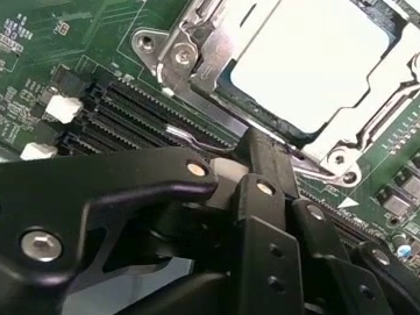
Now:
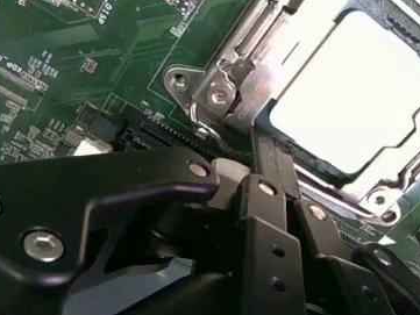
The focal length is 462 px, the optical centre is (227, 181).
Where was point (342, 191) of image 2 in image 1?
[303, 151]
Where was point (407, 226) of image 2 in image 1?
[368, 187]
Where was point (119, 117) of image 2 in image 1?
[89, 76]
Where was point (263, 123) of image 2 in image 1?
[225, 83]
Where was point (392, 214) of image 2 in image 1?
[353, 175]
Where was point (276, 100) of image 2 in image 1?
[236, 61]
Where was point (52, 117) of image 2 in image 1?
[29, 79]
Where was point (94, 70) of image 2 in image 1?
[67, 32]
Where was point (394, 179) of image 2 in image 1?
[353, 140]
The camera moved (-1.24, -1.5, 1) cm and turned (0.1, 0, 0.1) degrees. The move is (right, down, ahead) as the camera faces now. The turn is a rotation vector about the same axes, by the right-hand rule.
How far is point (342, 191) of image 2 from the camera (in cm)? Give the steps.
Match in image 1: (303, 151)
Lens distortion: small
Corrected for the turn = (303, 151) rotated by (-0.1, 0, -0.1) degrees = (303, 152)
Shift in x = 303 - 342 = -39 px
Pixels from centre = 303 - 227 = 76 px
Depth = (focal length × move right - pixels from centre × move ahead) / shift = (462 × (-1.24) - 76 × 1) / (-39) = (-572.88 - 76) / (-39) = -648.88 / (-39) = 16.6 cm
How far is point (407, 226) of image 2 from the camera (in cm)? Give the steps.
Match in image 1: (368, 187)
Lens distortion: small
Corrected for the turn = (368, 187) rotated by (-0.1, 0, -0.1) degrees = (368, 188)
Shift in x = 368 - 407 = -39 px
Pixels from centre = 368 - 227 = 141 px
Depth = (focal length × move right - pixels from centre × move ahead) / shift = (462 × (-1.24) - 141 × 1) / (-39) = (-572.88 - 141) / (-39) = -713.88 / (-39) = 18.3 cm
